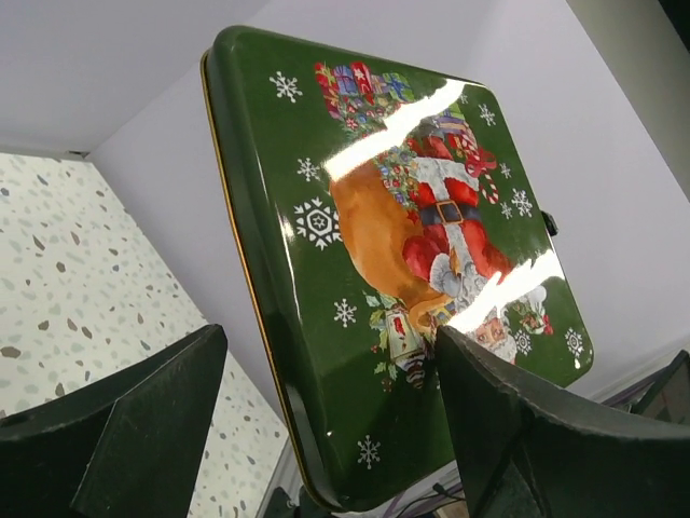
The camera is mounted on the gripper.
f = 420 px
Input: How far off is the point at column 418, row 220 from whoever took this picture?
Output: Somewhere near 6.3 inches.
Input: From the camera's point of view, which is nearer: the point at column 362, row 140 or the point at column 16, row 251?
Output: The point at column 362, row 140 is nearer the lens.
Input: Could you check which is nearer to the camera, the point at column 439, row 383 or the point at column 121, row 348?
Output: Looks like the point at column 439, row 383.
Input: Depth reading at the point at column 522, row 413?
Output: Estimated at 3.0 inches.
